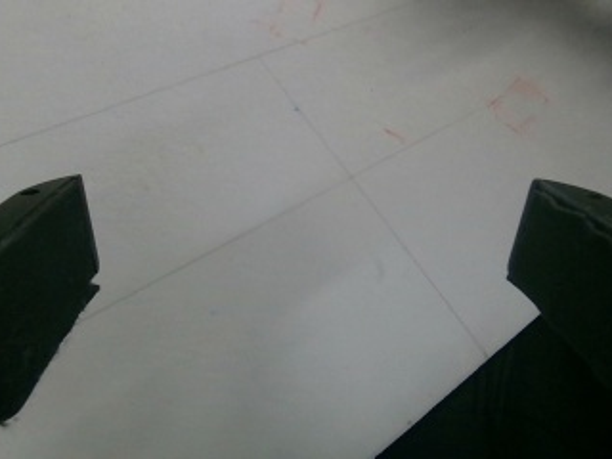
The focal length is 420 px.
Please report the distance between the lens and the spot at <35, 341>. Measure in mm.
66 mm
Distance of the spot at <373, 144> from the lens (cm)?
23.0 cm
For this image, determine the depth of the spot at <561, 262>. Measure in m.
0.078 m
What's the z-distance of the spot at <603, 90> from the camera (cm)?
30.0 cm
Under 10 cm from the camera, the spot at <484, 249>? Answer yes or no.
No
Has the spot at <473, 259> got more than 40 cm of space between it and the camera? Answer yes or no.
No
